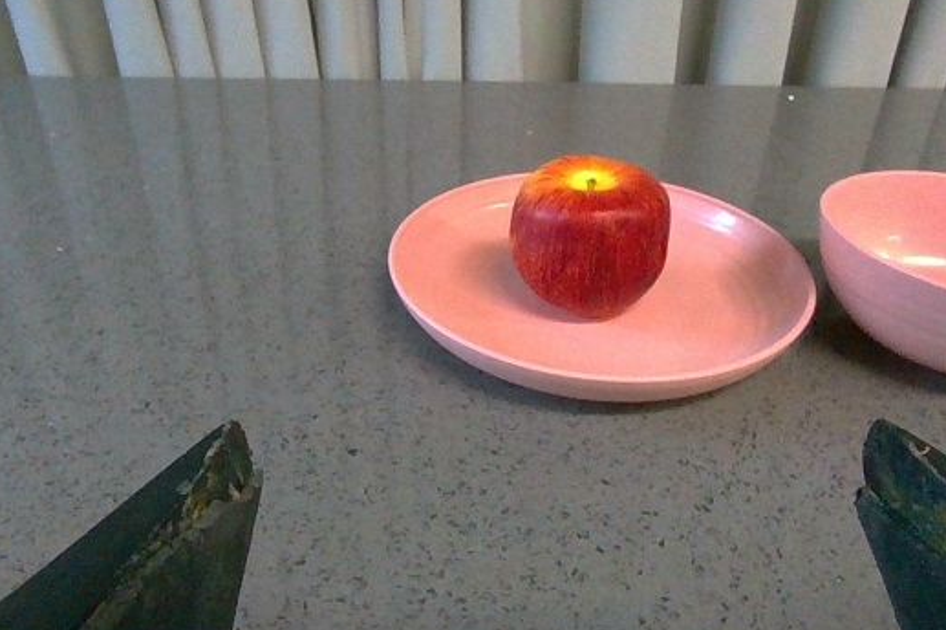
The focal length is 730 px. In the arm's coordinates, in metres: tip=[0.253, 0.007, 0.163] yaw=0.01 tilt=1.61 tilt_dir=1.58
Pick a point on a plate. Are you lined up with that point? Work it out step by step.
Plate: pixel (445, 293)
Spot straight below the gripper: below the picture
Gap right in the picture ≈ -0.020 m
Gap up in the picture ≈ 0.225 m
Picture right, in the arm's axes = (cos(yaw), sin(yaw)) = (cos(0.01), sin(0.01)) = (1.000, 0.010)
Picture up, in the arm's axes = (-sin(yaw), cos(yaw)) = (-0.010, 1.000)
Move = gap right × picture right + gap up × picture up = -0.020 × (1.000, 0.010) + 0.225 × (-0.010, 1.000) = (-0.022, 0.225) m
Target = tip + move = (0.253, 0.007) + (-0.022, 0.225) = (0.231, 0.232) m
Distance to move = √((-0.022)² + 0.225²) = 0.226 m
Lined up (within 0.02 m)? 0.226 ≥ 0.02, so no
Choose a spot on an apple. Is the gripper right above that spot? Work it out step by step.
Apple: pixel (590, 237)
Spot straight below the gripper: below the picture
Gap right in the picture ≈ 0.040 m
Gap up in the picture ≈ 0.193 m
Picture right, in the arm's axes = (cos(yaw), sin(yaw)) = (cos(0.01), sin(0.01)) = (1.000, 0.010)
Picture up, in the arm's axes = (-sin(yaw), cos(yaw)) = (-0.010, 1.000)
Move = gap right × picture right + gap up × picture up = 0.040 × (1.000, 0.010) + 0.193 × (-0.010, 1.000) = (0.038, 0.193) m
Target = tip + move = (0.253, 0.007) + (0.038, 0.193) = (0.291, 0.200) m
Distance to move = √(0.038² + 0.193²) = 0.197 m
Lined up (within 0.02 m)? 0.197 ≥ 0.02, so no
